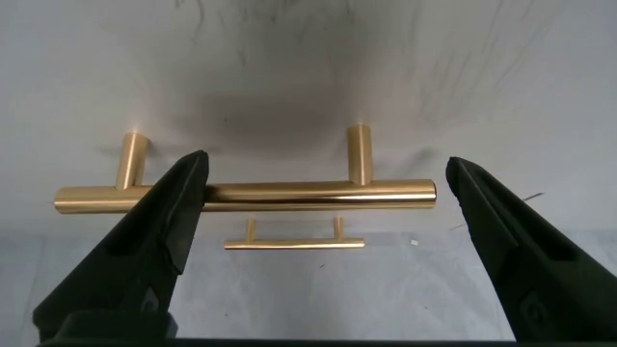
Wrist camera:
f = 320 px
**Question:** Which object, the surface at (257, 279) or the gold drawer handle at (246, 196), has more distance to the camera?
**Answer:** Of the pair the surface at (257, 279) and the gold drawer handle at (246, 196), the one farther out is the surface at (257, 279).

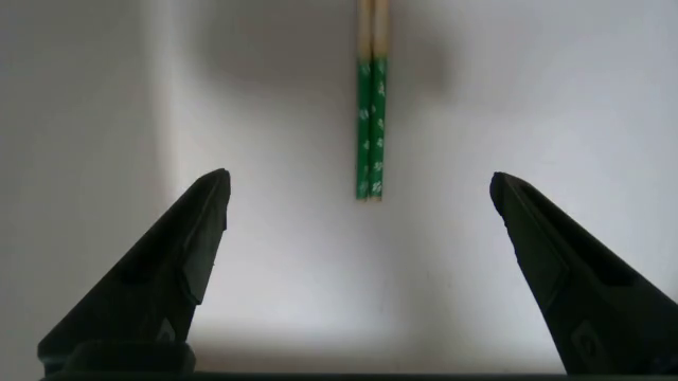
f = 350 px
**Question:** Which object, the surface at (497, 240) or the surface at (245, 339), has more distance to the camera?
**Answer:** Of the pair the surface at (497, 240) and the surface at (245, 339), the one farther out is the surface at (245, 339).

